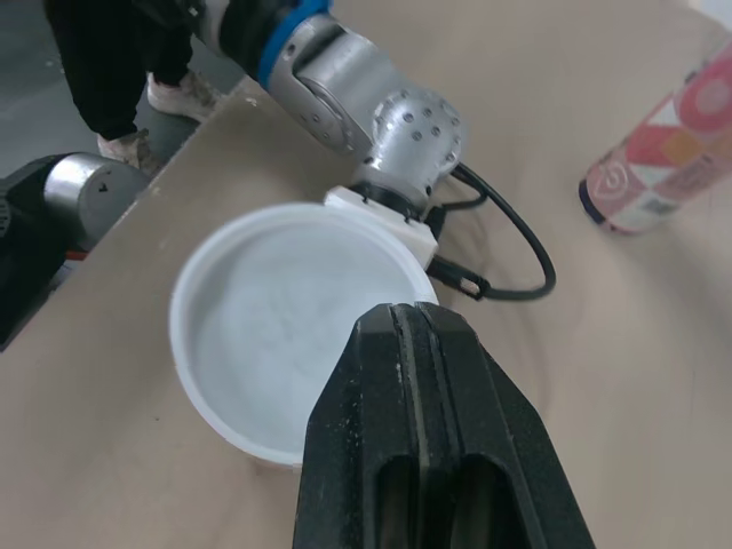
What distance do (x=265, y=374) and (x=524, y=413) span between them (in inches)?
2.81

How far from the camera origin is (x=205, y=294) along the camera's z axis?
11.6 cm

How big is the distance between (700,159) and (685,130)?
20 millimetres

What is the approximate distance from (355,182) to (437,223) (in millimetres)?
51

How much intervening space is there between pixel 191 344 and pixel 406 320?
63 mm

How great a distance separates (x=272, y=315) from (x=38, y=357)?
189 millimetres

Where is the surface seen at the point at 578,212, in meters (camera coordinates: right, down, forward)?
(0.163, -0.049, 0.345)

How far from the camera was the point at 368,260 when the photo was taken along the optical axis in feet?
0.395

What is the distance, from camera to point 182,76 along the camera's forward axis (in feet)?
3.307

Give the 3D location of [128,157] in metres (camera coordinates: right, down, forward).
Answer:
(-0.520, -0.255, 0.962)

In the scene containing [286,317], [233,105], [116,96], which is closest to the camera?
[286,317]

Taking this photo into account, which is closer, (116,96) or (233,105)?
(233,105)

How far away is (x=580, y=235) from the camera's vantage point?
33.6cm

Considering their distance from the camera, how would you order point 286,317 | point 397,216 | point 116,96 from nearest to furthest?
point 286,317 → point 397,216 → point 116,96

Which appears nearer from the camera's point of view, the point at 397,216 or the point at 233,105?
the point at 397,216

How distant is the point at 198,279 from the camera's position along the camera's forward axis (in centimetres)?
11.5

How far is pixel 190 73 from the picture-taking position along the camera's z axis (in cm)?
102.1

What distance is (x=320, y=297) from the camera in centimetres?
12.1

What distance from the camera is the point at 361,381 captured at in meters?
0.065

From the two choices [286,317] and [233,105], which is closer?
[286,317]

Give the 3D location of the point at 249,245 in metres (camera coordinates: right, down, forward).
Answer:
(-0.031, -0.008, 0.119)

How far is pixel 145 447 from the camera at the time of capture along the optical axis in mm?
225

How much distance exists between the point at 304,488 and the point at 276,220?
0.252 ft
